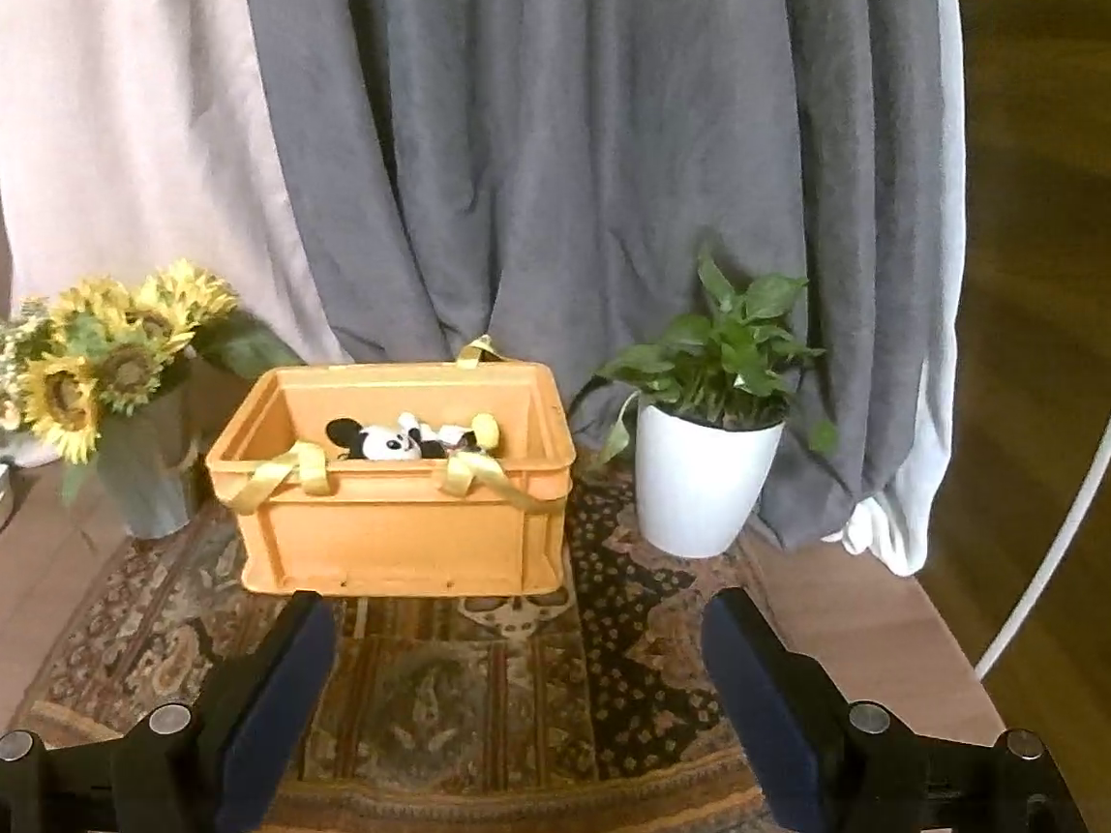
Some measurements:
I'm about to grab the white pot at (704,468). How wide is it?
A. 22.0 centimeters
B. 12.1 centimeters
C. 3.6 centimeters
D. 6.6 centimeters
Answer: B. 12.1 centimeters
Guess how far the orange plastic crate at (404,531) is from the lens.
A. 47.4 centimeters
B. 75.5 centimeters
Answer: A. 47.4 centimeters
Work out whether the patterned brown woven rug at (471,710) or the black-and-white plush toy at (386,441) is the more distant one.
A. the patterned brown woven rug
B. the black-and-white plush toy
Answer: B. the black-and-white plush toy
How far does the camera sit from the grey vase at (150,477)?
A. 50.5 centimeters
B. 83.9 centimeters
Answer: A. 50.5 centimeters
